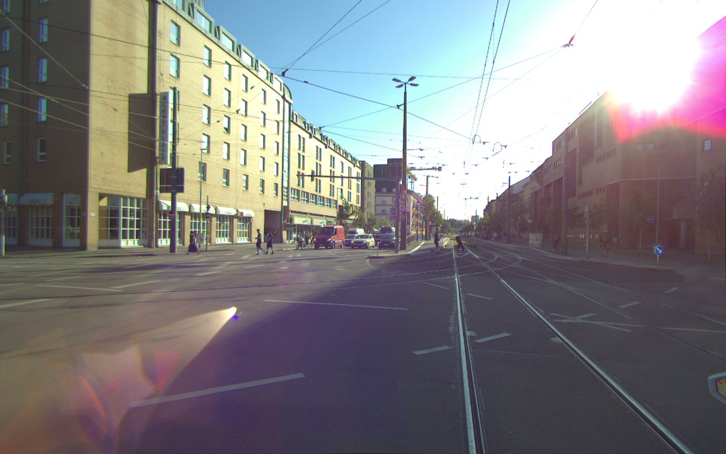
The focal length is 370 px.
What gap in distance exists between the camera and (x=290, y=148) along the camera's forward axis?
184 ft

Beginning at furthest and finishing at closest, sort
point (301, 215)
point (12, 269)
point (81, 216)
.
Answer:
1. point (301, 215)
2. point (81, 216)
3. point (12, 269)

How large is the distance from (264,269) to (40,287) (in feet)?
20.5

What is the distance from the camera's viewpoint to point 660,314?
7.07 meters

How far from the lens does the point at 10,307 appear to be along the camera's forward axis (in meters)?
6.85

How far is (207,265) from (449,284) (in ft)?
32.1

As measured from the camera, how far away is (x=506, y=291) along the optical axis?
9534 millimetres

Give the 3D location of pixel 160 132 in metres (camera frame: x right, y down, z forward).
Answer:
(-16.84, -7.64, 30.49)

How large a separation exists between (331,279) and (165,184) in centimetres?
2650

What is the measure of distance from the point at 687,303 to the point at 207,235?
37.5 m

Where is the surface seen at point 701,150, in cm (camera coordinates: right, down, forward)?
(3285, -747, 3638)

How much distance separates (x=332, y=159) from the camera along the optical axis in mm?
75943

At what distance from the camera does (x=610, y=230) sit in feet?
170

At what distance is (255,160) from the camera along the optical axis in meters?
46.5

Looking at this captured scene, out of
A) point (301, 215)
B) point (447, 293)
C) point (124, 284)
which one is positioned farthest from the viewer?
point (301, 215)

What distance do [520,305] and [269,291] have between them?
5714mm

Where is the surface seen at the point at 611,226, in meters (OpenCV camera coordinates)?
(34.06, -0.44, 51.68)

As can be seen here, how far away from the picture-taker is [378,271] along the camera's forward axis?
13765 millimetres

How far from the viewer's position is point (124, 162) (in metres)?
28.1

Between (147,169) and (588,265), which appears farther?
(147,169)

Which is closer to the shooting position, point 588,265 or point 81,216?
point 588,265

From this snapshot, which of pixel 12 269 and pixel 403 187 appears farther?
pixel 403 187

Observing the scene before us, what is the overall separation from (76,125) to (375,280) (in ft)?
84.8
